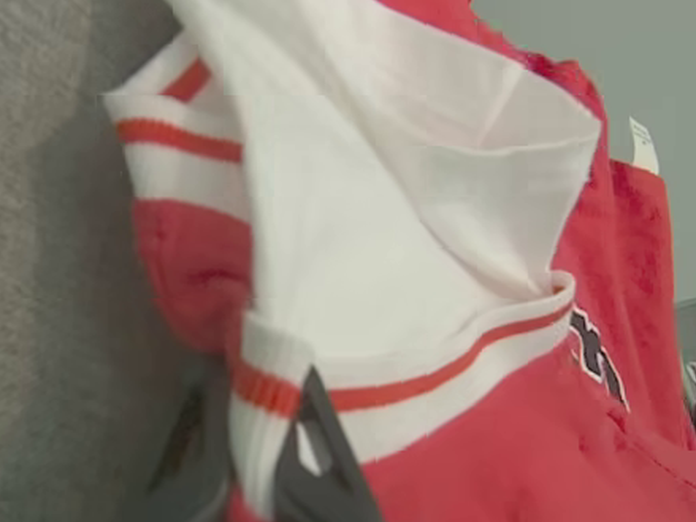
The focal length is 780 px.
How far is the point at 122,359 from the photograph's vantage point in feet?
0.386

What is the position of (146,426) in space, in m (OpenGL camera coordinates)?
(-0.031, -0.026, -0.118)

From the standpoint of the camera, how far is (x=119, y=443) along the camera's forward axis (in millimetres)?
112

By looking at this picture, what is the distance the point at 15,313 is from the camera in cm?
10.3

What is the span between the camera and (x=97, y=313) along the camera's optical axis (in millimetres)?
116

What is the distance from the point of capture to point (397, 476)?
0.490 ft

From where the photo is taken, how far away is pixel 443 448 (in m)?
0.167

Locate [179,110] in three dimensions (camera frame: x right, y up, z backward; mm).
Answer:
(-26, 23, -120)

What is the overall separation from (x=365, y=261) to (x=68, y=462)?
0.214ft

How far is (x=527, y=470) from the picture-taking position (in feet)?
0.654

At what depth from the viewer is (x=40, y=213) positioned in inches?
4.39

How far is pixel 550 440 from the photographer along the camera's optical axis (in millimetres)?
219

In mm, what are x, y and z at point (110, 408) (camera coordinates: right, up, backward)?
(-36, -22, -113)
